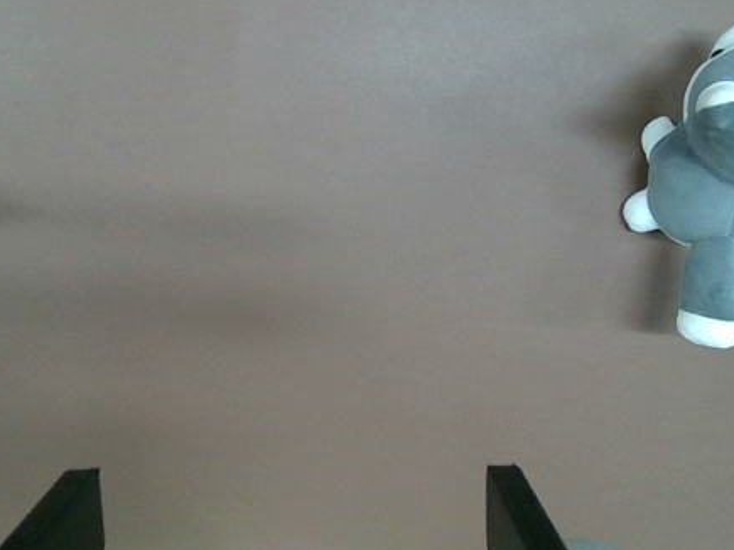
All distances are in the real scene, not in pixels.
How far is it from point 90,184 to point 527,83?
437mm

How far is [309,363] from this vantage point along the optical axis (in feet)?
2.236

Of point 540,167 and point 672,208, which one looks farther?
point 540,167

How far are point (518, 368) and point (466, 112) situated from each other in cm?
26.9

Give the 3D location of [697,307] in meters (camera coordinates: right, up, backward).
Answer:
(0.288, -0.028, -0.583)

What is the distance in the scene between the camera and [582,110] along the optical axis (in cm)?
63.1

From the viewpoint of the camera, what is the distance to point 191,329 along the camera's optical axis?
2.191 feet

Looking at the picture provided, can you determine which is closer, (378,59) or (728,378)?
(378,59)

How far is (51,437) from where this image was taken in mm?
690

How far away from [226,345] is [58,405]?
0.194 meters

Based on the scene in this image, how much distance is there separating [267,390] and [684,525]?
0.480 meters

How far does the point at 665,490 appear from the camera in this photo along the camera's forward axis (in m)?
0.731

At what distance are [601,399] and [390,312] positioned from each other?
0.796ft

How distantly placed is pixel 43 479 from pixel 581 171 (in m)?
0.651

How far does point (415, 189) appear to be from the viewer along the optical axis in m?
0.644

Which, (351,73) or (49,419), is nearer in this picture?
(351,73)

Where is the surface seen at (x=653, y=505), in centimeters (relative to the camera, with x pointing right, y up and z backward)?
(31.1, -25.0, -73.5)

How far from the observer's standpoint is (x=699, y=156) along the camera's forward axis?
545 millimetres

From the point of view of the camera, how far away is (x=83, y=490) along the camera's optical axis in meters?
0.139

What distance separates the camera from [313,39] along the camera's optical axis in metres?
0.605

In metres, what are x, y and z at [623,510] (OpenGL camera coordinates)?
(0.279, -0.256, -0.735)

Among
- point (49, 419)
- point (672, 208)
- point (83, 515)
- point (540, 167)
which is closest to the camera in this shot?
point (83, 515)

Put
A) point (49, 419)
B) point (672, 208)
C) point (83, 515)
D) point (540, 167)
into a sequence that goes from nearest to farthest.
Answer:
point (83, 515), point (672, 208), point (540, 167), point (49, 419)
